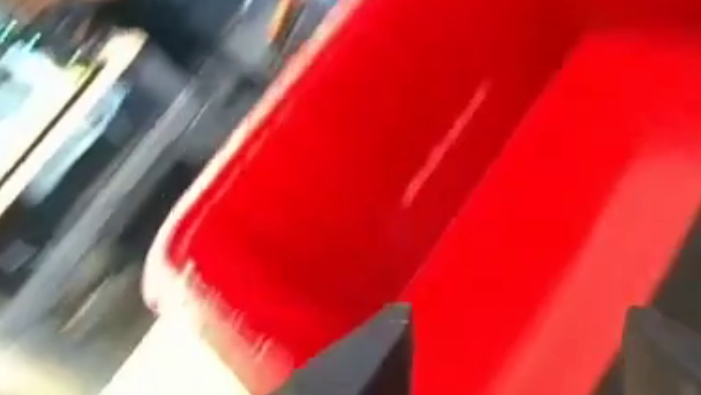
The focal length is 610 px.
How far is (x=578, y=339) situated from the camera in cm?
39.3

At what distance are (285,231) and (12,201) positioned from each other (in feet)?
9.370

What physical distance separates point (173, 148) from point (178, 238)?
261.8 centimetres

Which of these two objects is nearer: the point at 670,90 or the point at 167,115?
the point at 670,90

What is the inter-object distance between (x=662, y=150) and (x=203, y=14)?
2.988m

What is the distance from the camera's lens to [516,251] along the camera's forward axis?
46.4 cm

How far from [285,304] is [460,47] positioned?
0.785 feet

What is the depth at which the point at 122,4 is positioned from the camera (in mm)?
3000

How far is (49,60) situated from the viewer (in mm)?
3094

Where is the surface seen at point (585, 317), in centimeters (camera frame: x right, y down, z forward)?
(16.3, 8.3, 39.8)

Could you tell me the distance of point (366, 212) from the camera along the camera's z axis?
1.555ft

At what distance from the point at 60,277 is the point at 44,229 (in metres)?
0.247

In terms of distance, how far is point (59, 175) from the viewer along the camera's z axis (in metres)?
2.968

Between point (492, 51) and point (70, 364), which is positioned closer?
point (492, 51)

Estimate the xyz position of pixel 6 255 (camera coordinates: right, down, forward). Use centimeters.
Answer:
(-150.8, 26.6, 294.3)

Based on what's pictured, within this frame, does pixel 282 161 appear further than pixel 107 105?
No

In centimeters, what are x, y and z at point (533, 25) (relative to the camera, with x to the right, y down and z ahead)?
(15.6, -14.7, 50.9)

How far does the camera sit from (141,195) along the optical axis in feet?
9.614

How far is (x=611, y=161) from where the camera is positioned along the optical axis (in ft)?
1.481

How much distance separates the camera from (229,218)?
425mm

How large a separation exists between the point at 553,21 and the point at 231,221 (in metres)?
0.321
